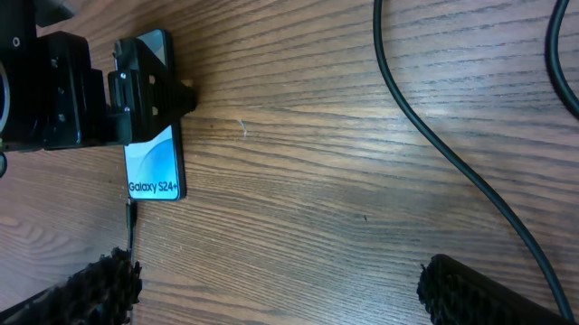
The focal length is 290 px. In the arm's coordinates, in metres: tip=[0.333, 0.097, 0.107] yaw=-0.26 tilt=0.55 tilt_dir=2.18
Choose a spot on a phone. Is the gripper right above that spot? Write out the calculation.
Phone: at (154, 157)
Going straight down, the gripper lands at: (360, 199)
Error right in the picture: about -0.191 m
Error up in the picture: about 0.023 m
Picture right, in the arm's axes = (cos(yaw), sin(yaw)) = (cos(-0.26), sin(-0.26)) = (0.966, -0.257)
Picture up, in the arm's axes = (-sin(yaw), cos(yaw)) = (0.257, 0.966)
Move = error right * picture right + error up * picture up = -0.191 * (0.966, -0.257) + 0.023 * (0.257, 0.966) = (-0.179, 0.071) m
Goal = tip + move = (0.333, 0.097) + (-0.179, 0.071) = (0.154, 0.168) m
Length of the move = sqrt((-0.179)^2 + 0.071^2) = 0.193 m
Lined up (within 0.02 m)? 0.193 >= 0.02, so no
